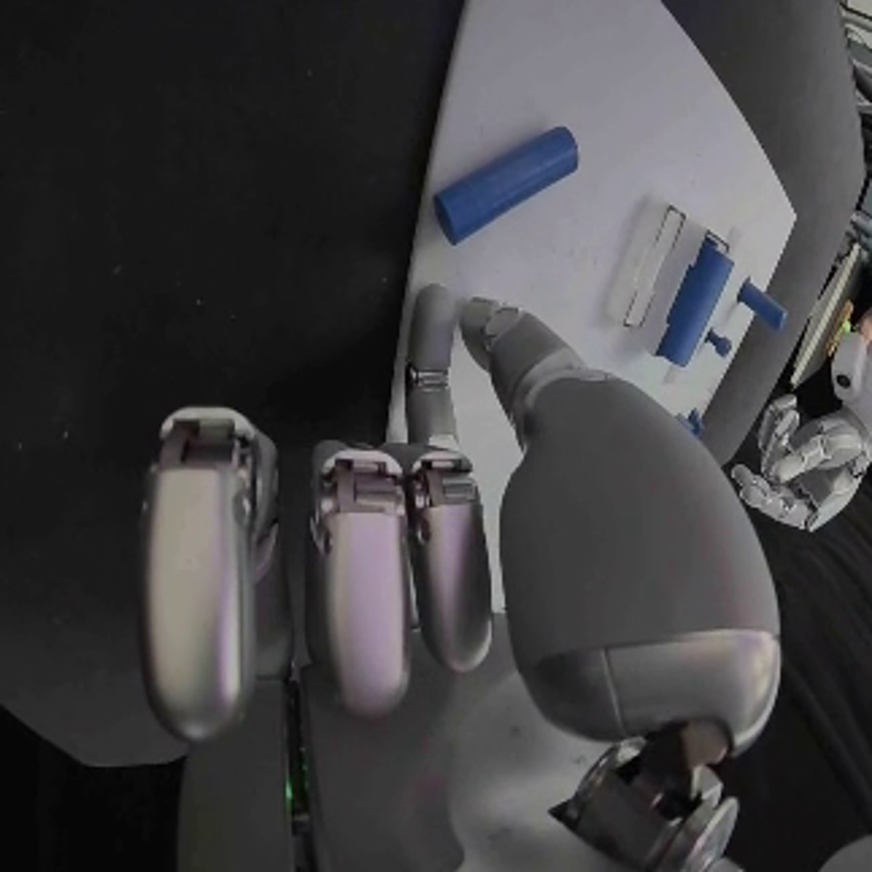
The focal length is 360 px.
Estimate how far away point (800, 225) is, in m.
0.311
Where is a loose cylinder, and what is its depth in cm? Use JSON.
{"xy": [508, 182], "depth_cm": 10.8}
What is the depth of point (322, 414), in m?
0.133
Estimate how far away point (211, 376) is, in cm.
10.2
